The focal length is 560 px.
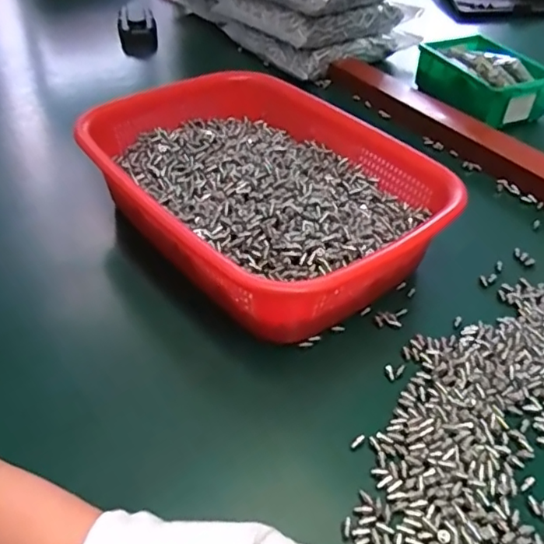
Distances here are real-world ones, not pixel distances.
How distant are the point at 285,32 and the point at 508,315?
46.6 cm

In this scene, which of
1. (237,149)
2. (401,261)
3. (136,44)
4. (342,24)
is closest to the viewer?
(401,261)

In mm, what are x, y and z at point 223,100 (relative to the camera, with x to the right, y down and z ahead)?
(-46, -166, 539)

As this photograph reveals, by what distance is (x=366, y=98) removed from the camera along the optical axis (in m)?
0.67

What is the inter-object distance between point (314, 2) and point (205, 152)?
11.37 inches

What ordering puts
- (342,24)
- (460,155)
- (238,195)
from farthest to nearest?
1. (342,24)
2. (460,155)
3. (238,195)

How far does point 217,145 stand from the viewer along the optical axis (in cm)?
48.8

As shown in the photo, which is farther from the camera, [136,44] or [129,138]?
[136,44]

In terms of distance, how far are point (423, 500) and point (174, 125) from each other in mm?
387

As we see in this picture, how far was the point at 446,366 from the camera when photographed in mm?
366

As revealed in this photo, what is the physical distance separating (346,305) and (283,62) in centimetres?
44.3

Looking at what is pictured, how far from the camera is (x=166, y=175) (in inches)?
18.17

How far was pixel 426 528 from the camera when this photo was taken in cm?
28.6

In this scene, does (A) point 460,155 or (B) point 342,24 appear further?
(B) point 342,24

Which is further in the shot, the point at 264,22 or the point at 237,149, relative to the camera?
the point at 264,22

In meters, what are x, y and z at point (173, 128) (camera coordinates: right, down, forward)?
(-0.093, -0.135, 0.526)

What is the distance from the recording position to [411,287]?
42.8 centimetres

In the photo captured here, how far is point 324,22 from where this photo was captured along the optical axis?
26.92 inches

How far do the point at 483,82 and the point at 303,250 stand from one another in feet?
1.15

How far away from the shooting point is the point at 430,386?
0.35 m

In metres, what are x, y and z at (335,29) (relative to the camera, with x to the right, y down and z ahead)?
(0.079, -0.302, 0.698)

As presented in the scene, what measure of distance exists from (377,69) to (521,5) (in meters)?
0.33

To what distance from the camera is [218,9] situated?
791mm
